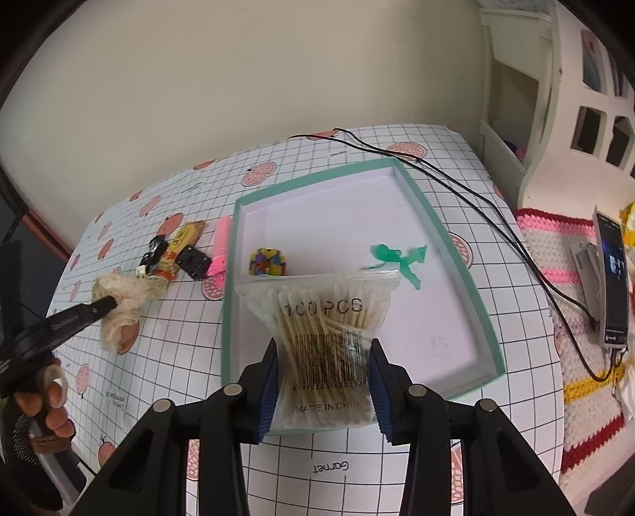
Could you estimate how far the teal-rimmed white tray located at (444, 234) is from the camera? 22.0 cm.
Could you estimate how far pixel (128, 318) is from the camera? 22.7 cm.
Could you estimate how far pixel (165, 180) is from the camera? 52.8 cm.
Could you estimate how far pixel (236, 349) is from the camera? 22.8 cm.
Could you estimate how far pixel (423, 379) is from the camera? 18.0 cm.
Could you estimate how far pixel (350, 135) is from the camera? 40.2 cm.
